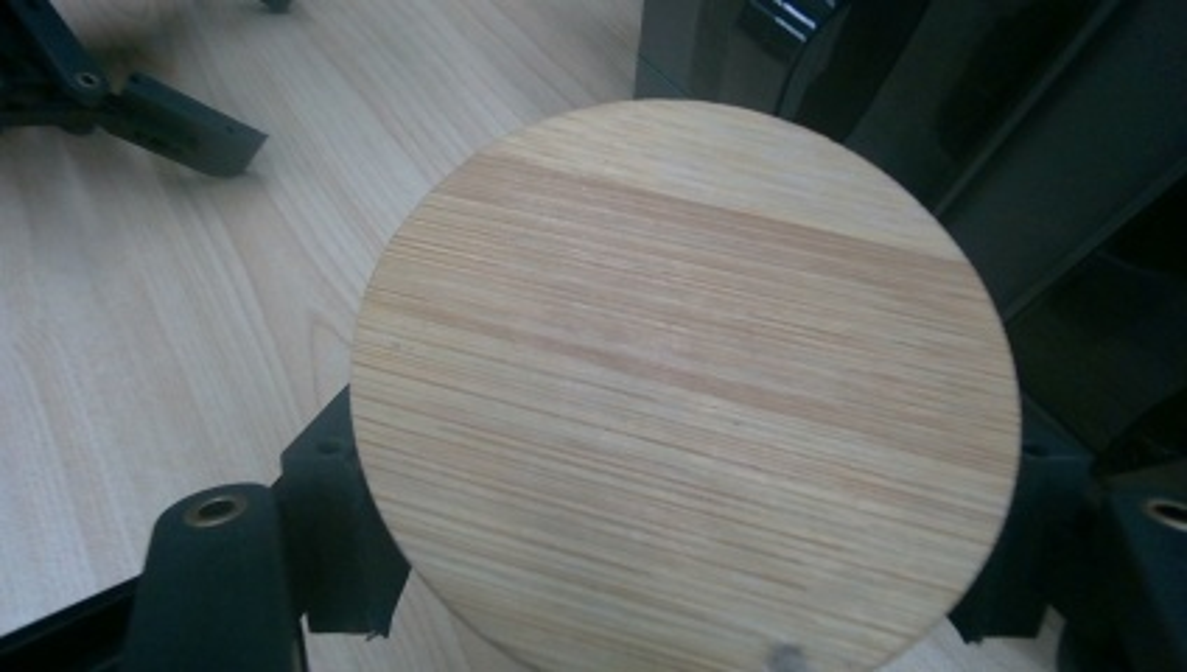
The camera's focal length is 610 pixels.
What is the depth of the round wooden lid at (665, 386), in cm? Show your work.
Actual span ~ 6.7 cm
Endpoints: (354, 386), (1014, 386)
Span in pixels = 1014 - 354 = 660 px
Distance = focal length * actual span / span in pixels = 610 * 6.7 / 660 = 6.2 cm
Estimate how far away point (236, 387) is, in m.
0.182
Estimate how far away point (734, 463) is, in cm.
5.8
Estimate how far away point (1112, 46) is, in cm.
9.8
